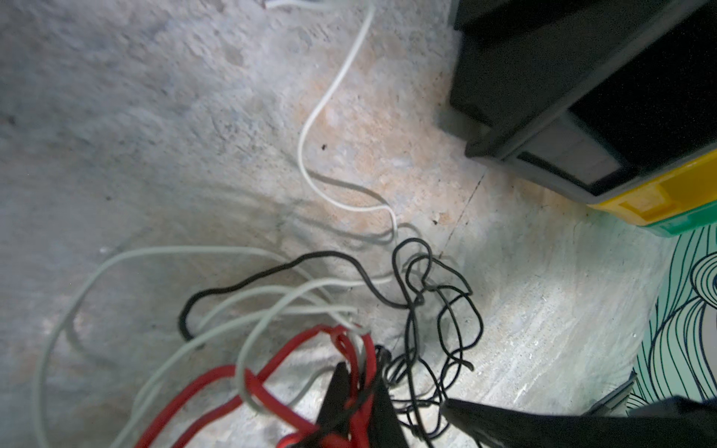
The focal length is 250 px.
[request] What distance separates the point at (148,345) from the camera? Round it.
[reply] Around 8 cm.
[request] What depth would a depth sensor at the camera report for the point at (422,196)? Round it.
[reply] 12 cm.
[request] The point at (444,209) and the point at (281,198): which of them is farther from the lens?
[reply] The more distant is the point at (444,209).
